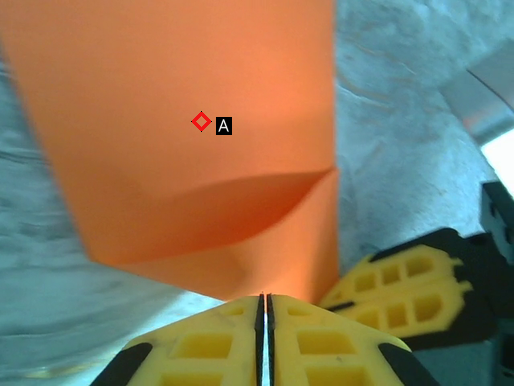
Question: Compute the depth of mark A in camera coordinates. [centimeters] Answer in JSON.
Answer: {"value_cm": 9.2}

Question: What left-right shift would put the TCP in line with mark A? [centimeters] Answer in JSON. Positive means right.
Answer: {"right_cm": -1.9}

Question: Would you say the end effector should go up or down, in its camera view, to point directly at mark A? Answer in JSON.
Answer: {"value": "up"}

